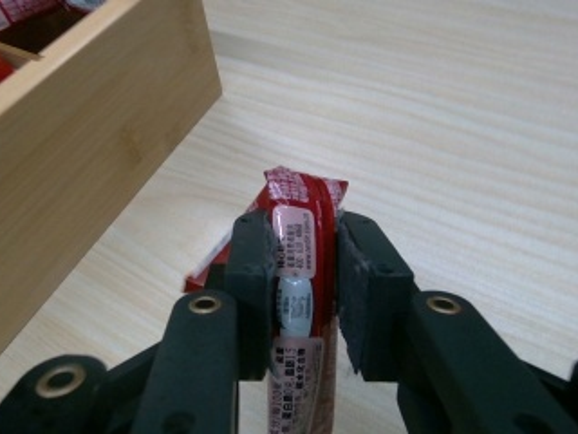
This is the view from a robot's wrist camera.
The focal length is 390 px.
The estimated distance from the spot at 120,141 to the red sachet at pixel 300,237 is twelve centimetres.
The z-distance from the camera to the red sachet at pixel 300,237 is eight centimetres.
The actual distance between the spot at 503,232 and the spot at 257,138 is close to twelve centimetres.
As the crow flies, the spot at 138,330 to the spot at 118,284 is two centimetres.
